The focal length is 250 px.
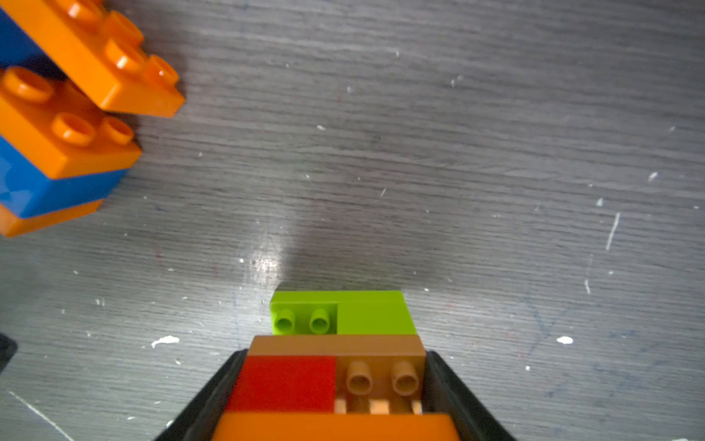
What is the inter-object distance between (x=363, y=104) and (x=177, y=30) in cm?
7.2

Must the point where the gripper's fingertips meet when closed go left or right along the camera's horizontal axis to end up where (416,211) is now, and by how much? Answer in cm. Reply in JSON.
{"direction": "right", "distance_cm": 3.1}

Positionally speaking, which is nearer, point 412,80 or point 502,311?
point 412,80

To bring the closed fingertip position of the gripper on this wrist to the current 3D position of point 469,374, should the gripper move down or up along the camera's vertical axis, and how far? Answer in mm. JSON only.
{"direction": "down", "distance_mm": 25}

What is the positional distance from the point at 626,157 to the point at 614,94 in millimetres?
24

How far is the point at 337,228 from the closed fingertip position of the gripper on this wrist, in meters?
0.051

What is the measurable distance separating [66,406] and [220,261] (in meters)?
0.146

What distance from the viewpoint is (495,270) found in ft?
0.373

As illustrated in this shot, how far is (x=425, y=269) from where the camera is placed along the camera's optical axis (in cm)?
11.5

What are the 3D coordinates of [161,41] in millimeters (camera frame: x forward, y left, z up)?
(92, 68, 63)

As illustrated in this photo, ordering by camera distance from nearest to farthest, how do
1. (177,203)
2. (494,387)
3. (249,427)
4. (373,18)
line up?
(249,427)
(373,18)
(177,203)
(494,387)

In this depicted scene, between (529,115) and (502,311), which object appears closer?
(529,115)

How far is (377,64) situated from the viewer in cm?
9.2

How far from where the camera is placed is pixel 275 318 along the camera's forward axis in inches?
4.19

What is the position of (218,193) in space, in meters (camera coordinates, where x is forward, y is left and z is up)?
(0.108, 0.055, 0.011)

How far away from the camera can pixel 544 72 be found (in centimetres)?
9.0

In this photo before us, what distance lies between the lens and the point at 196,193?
4.28 inches

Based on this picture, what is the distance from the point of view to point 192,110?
0.323ft

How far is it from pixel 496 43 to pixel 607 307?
4.86 inches

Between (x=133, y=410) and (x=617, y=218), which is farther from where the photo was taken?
(x=133, y=410)

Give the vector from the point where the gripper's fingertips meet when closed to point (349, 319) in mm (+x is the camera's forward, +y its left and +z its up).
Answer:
(3, -2, 14)

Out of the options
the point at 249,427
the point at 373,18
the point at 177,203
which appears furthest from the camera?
the point at 177,203

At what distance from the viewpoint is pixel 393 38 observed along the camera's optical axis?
0.089m

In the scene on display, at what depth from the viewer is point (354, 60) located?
0.092 meters

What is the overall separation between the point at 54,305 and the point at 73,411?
0.073 meters

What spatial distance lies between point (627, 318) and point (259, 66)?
19.6 cm

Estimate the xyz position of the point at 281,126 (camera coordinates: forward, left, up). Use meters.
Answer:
(0.099, 0.025, 0.036)
